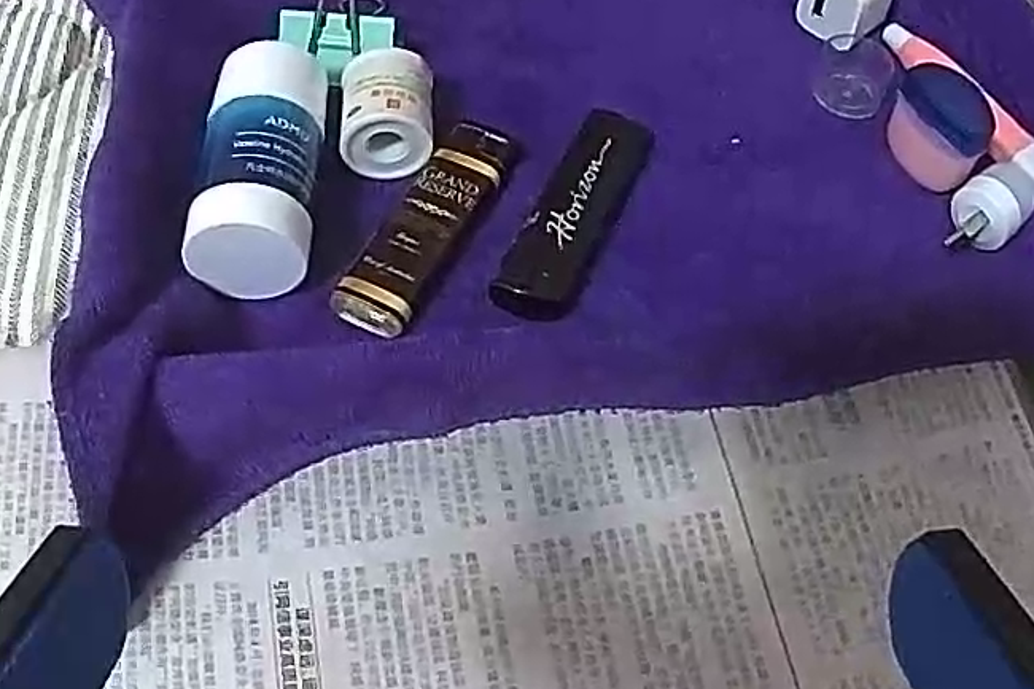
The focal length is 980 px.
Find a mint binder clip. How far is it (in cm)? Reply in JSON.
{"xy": [336, 26], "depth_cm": 32.5}
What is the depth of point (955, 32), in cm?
36.3
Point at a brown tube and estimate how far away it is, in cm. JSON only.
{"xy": [425, 231], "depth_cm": 28.2}
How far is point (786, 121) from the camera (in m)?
0.330
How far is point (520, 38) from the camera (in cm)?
35.2
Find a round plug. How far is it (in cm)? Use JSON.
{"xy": [990, 214], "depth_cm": 28.5}
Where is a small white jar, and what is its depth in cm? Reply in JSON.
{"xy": [387, 110], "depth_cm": 28.8}
